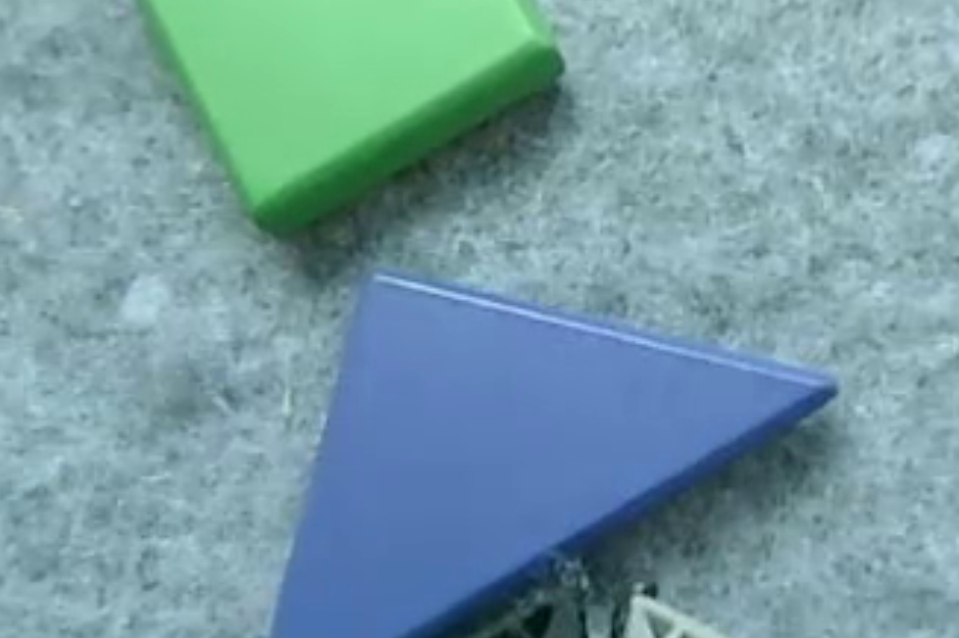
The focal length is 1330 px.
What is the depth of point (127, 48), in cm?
14.5
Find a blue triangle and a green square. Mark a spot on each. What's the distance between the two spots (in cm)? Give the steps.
Blue triangle: pixel (498, 430), depth ≈ 12.7 cm
Green square: pixel (342, 13), depth ≈ 13.4 cm
Difference in the image plane ≈ 4.5 cm
Depth difference = 13.4 - 12.7 = 0.7 cm
Total distance = √(difference in the image plane² + depth difference²) = √(4.5² + 0.7²) = 4.6 cm
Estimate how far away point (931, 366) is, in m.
0.134
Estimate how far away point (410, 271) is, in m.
0.140
